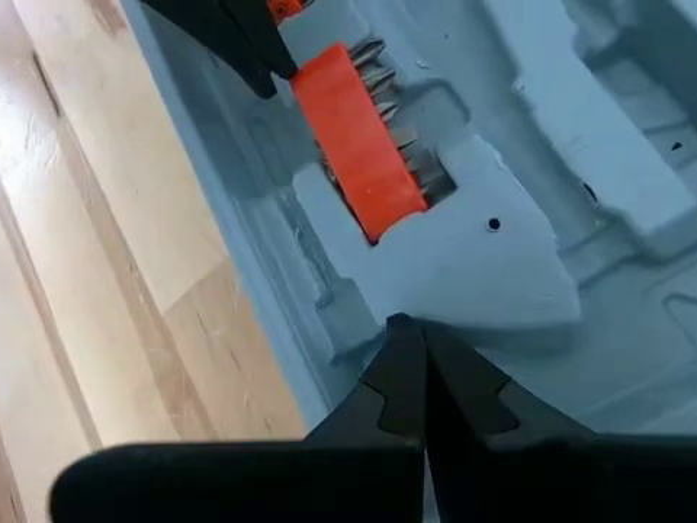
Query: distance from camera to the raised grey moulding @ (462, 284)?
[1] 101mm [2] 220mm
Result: [1] 101mm
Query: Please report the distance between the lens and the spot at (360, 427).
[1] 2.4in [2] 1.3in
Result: [1] 2.4in
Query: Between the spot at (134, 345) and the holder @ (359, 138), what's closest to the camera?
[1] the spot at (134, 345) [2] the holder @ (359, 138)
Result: [2] the holder @ (359, 138)
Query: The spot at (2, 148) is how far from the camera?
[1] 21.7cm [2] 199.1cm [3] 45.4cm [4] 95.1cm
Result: [1] 21.7cm
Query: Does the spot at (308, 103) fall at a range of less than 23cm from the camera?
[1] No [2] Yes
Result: [2] Yes
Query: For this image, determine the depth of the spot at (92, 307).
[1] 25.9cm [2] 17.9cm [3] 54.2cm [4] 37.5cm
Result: [2] 17.9cm
